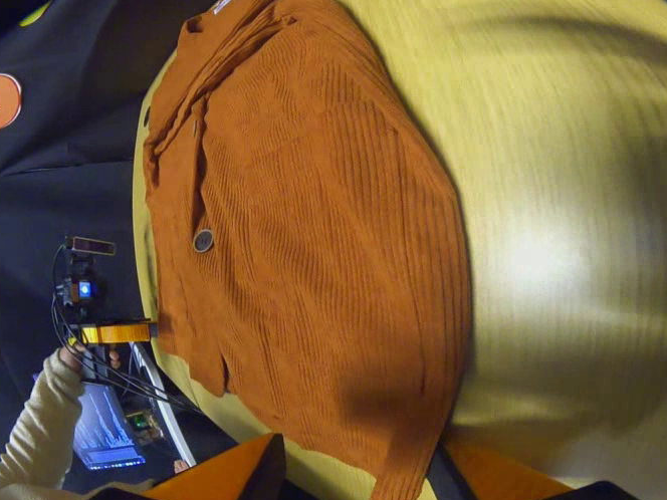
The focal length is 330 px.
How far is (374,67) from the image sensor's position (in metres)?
0.132

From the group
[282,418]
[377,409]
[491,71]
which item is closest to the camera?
[491,71]

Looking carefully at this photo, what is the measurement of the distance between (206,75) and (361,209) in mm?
234

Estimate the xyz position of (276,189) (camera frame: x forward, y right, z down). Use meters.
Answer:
(0.185, -0.033, -0.041)

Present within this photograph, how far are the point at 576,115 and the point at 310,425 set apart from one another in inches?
8.58

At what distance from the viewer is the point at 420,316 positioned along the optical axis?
0.393 feet

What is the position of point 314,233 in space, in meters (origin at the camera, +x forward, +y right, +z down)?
(0.163, -0.009, -0.010)

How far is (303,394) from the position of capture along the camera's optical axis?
0.555 feet

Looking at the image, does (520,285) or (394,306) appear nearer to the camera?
(520,285)

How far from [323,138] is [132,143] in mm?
940

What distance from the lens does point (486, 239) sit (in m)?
0.109

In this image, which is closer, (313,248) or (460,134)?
(460,134)

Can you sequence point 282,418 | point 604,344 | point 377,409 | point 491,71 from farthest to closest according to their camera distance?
1. point 282,418
2. point 377,409
3. point 491,71
4. point 604,344

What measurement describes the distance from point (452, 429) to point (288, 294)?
0.115 metres

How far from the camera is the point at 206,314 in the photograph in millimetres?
284

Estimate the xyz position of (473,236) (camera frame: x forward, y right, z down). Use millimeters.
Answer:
(112, 52, -7)

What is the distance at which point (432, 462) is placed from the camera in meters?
0.103

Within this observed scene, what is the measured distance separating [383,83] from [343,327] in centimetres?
13.1

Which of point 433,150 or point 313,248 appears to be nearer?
point 433,150

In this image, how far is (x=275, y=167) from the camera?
18.4 centimetres

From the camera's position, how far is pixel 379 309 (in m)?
0.133

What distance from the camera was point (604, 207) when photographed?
0.252 feet

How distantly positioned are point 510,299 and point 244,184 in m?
0.178
